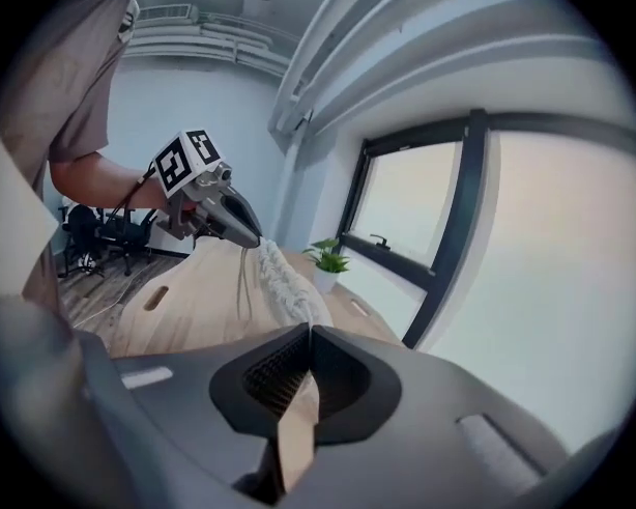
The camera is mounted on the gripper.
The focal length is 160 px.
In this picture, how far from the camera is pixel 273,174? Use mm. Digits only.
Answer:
1737
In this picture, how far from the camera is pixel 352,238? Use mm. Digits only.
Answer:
1190
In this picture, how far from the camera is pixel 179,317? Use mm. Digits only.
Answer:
290
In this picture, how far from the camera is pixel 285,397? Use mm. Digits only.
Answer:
82
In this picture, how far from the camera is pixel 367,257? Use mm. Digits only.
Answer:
1050
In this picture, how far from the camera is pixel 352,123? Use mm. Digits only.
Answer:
901
